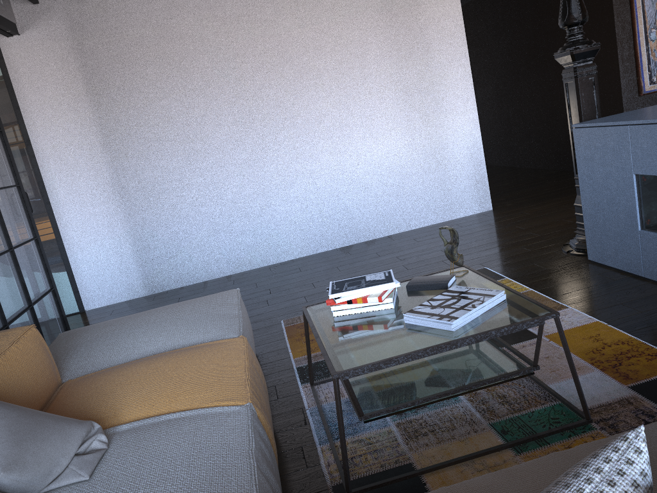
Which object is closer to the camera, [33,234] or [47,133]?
[33,234]

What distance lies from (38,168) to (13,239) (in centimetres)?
147

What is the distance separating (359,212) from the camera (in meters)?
5.38

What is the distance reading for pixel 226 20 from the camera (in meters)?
4.88

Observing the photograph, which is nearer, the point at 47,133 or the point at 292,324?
the point at 292,324

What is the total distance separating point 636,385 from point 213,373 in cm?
152

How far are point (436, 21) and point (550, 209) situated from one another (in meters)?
1.99

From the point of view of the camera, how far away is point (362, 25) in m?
5.08

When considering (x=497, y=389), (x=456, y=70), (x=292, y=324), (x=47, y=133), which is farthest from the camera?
(x=456, y=70)

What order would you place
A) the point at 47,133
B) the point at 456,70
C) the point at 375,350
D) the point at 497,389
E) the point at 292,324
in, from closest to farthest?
the point at 375,350 < the point at 497,389 < the point at 292,324 < the point at 47,133 < the point at 456,70

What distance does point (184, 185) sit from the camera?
5071 mm

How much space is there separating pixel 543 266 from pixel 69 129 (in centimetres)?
393

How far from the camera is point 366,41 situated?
511cm

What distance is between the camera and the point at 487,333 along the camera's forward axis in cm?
179

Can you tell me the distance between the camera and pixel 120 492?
1.33 metres

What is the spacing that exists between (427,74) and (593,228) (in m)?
2.51

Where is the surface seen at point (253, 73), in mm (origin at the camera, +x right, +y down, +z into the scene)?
(-656, -1551, 4997)

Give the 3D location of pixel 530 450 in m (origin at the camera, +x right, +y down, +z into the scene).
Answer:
(0.64, 0.64, 1.82)

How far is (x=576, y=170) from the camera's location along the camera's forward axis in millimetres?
3693

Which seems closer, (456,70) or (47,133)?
(47,133)

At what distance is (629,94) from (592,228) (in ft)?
9.89

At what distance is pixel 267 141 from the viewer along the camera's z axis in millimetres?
5120

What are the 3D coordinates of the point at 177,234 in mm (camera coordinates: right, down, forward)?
(-1363, -140, 5132)
